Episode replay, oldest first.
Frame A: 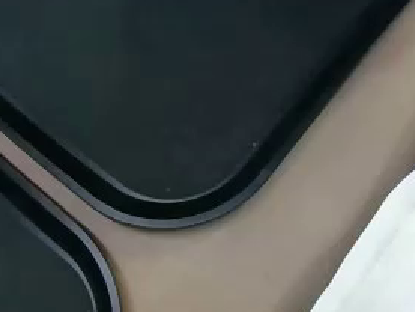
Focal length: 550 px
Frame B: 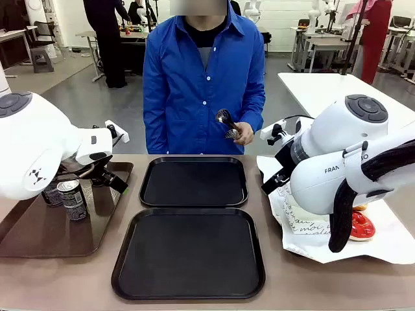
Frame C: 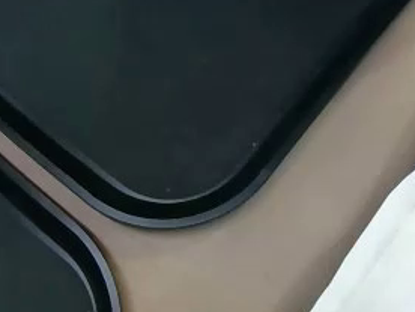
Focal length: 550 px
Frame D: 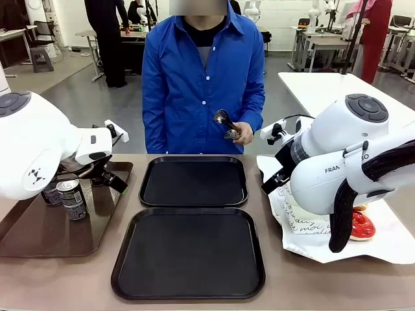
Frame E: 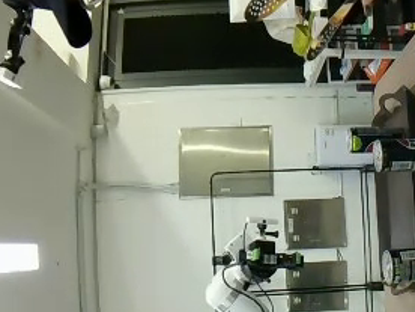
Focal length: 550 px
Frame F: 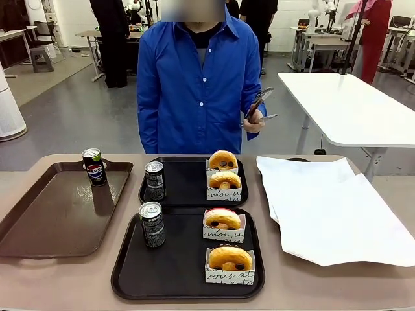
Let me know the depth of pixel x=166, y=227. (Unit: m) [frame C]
0.247 metres.
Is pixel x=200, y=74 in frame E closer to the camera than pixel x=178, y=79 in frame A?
No.
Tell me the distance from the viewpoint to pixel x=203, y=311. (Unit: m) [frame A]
0.242 metres.
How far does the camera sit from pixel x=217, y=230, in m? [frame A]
0.247 metres.
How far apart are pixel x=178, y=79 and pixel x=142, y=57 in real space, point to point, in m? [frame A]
0.023 metres.
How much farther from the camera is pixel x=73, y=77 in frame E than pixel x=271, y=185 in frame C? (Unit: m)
4.085 metres.
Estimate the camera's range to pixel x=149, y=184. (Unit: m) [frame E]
4.603 metres.
